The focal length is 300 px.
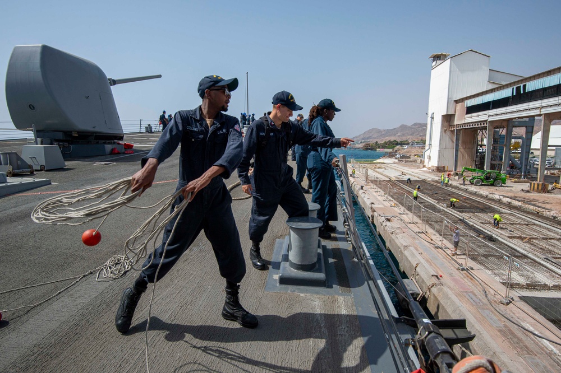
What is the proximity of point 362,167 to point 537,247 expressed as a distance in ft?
88.6

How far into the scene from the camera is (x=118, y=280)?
2.99 meters

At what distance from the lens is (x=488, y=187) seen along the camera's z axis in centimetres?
2289

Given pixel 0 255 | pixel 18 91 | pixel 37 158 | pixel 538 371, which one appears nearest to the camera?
pixel 0 255

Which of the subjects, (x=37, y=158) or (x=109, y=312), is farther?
(x=37, y=158)

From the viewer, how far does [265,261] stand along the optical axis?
136 inches

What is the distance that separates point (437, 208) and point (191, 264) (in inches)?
665

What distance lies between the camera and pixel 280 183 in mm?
3262

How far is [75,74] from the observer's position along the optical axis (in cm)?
1259

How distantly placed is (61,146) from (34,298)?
487 inches

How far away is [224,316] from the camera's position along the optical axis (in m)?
2.42

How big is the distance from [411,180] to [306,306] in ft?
94.5

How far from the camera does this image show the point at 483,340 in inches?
214

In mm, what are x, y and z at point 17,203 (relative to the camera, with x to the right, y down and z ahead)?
(-4880, 307, 5621)

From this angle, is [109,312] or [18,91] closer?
[109,312]

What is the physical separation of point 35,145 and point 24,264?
803 cm

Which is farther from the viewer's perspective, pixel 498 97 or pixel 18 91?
pixel 498 97

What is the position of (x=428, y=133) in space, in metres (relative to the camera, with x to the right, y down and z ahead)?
(17.55, -6.36, 35.94)

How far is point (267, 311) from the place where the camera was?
2557mm

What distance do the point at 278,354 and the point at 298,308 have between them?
0.57m

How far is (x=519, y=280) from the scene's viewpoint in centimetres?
822

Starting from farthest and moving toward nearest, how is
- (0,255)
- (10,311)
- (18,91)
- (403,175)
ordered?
(403,175)
(18,91)
(0,255)
(10,311)

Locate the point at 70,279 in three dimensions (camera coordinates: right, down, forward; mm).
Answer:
(-2049, 914, 2961)
